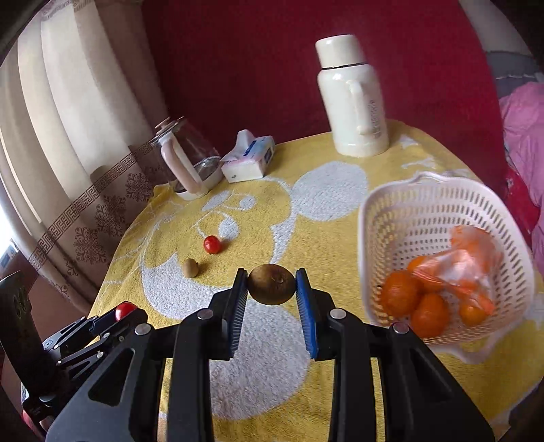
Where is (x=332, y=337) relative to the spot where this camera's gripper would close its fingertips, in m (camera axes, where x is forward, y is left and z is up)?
(-0.056, -0.025, -0.010)

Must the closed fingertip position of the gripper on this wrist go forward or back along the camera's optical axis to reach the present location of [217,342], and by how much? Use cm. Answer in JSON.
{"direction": "back", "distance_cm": 5.6}

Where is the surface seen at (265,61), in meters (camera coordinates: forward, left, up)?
(0.719, 0.017, 0.713)

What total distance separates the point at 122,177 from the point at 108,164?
8.9 centimetres

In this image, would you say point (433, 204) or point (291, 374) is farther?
point (433, 204)

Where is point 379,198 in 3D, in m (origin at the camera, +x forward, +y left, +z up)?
(0.190, -0.112, 0.025)

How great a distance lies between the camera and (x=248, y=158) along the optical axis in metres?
0.429

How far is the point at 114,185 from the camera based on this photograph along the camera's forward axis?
0.682 meters

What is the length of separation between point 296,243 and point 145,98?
1074 mm

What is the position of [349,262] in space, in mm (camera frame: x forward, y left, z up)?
(224, -91, -45)

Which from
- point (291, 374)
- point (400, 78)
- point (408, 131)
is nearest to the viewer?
point (291, 374)

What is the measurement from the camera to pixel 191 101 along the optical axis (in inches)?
36.06

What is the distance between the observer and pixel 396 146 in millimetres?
357

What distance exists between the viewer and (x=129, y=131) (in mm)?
704

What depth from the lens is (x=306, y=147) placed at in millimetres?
468

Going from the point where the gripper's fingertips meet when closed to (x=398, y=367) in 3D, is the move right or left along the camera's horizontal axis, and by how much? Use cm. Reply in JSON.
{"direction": "right", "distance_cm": 4.6}

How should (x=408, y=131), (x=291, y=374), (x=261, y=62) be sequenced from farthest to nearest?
(x=261, y=62)
(x=408, y=131)
(x=291, y=374)

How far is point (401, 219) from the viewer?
0.197 metres

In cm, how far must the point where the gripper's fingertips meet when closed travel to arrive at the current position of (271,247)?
15.8

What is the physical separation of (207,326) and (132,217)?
2.971ft

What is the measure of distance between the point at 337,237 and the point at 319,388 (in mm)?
180

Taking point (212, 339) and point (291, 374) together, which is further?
point (291, 374)

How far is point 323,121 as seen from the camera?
2.653 feet

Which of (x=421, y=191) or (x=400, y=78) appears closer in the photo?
(x=421, y=191)

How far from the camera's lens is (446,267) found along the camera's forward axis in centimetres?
11.5

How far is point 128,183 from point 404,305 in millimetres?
942

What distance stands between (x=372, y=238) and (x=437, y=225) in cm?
9.7
